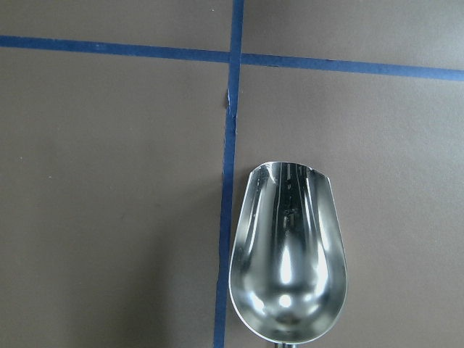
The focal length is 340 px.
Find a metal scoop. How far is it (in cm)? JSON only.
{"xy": [287, 275], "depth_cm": 28.8}
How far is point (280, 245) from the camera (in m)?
0.289
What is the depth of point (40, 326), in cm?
29.8
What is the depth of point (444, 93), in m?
0.320
